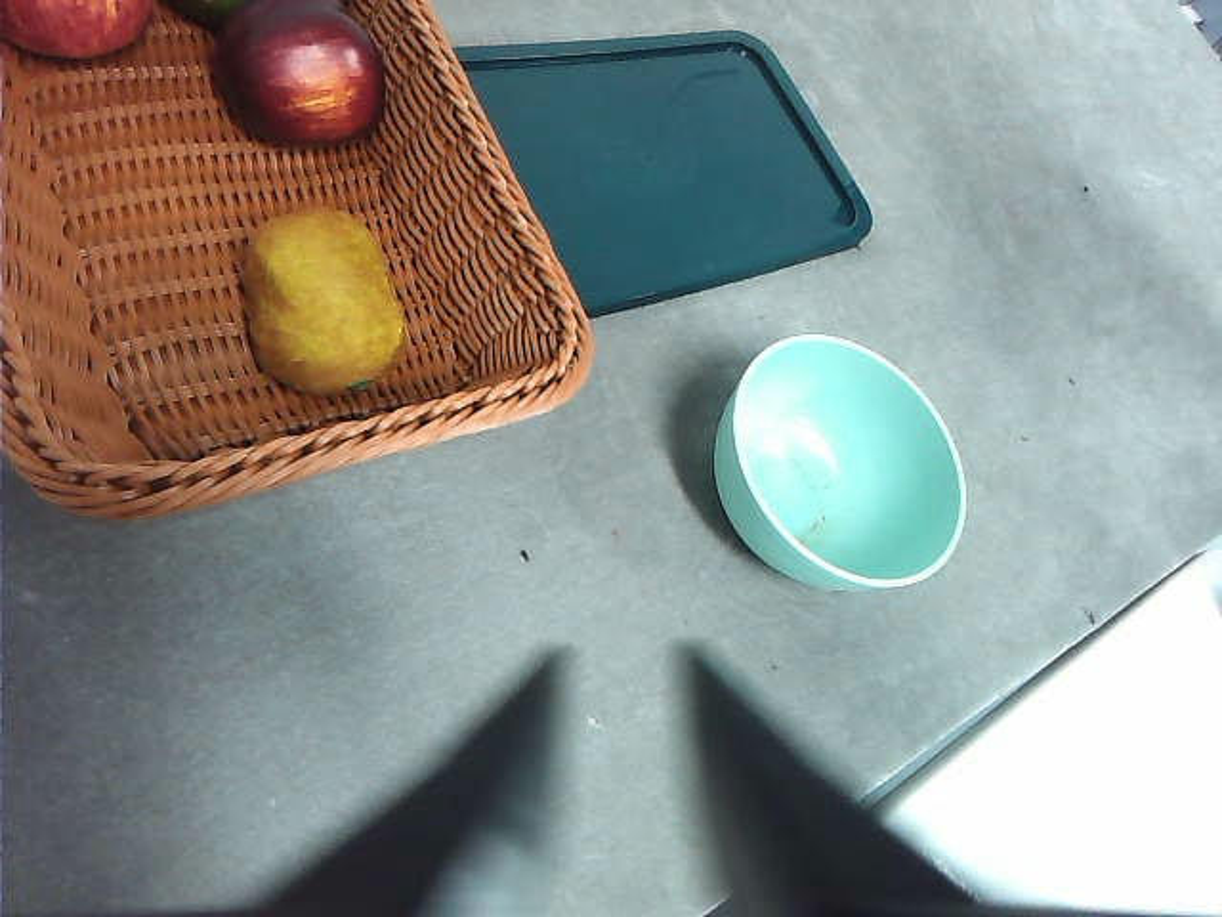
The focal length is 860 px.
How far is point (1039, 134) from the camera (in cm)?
66.5
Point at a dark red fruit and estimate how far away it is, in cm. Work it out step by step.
Position in the image: (304, 71)
Edge pixels: (216, 73), (382, 73)
Size in pixels = 382 - 216 = 166 px
Real size: about 6.8 cm
Distance from the camera = focal length * real size / size in pixels = 860 * 6.8 / 166 = 35.2 cm
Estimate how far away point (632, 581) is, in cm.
37.5
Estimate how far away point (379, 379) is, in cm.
35.3
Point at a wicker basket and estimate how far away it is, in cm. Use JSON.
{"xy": [499, 362], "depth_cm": 35.8}
